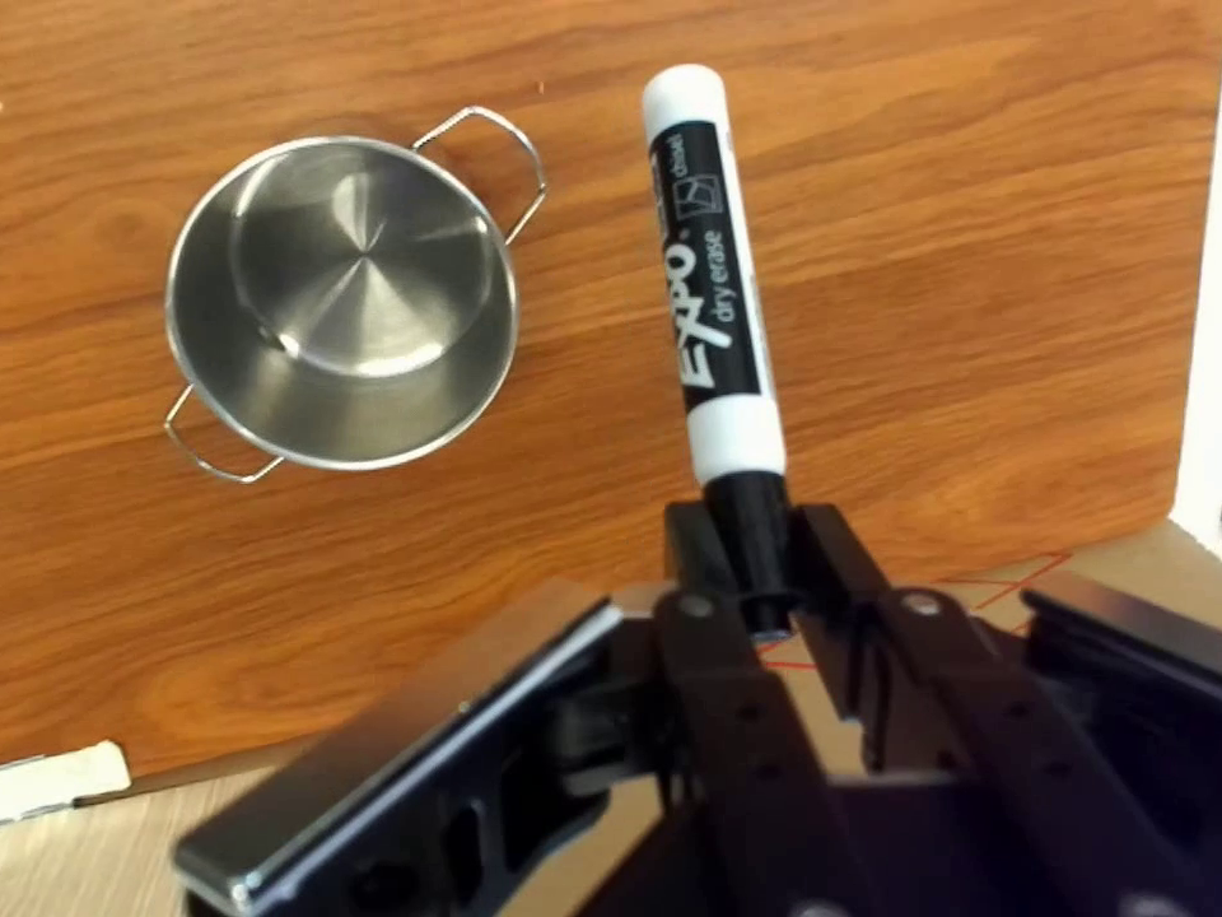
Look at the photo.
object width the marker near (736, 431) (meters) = 0.016
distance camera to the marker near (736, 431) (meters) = 0.161
